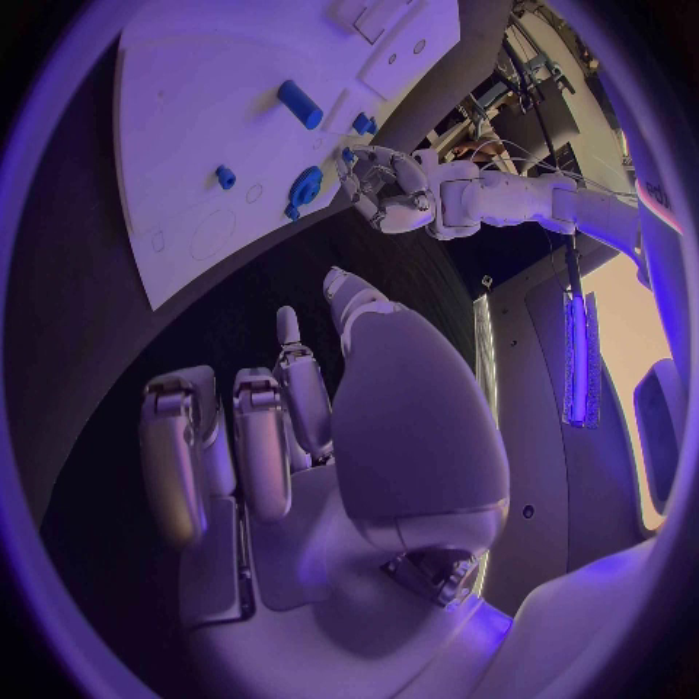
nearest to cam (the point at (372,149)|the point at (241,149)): point at (241,149)
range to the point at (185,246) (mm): 154
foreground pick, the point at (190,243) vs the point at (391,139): point at (190,243)
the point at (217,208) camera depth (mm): 159
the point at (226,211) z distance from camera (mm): 174
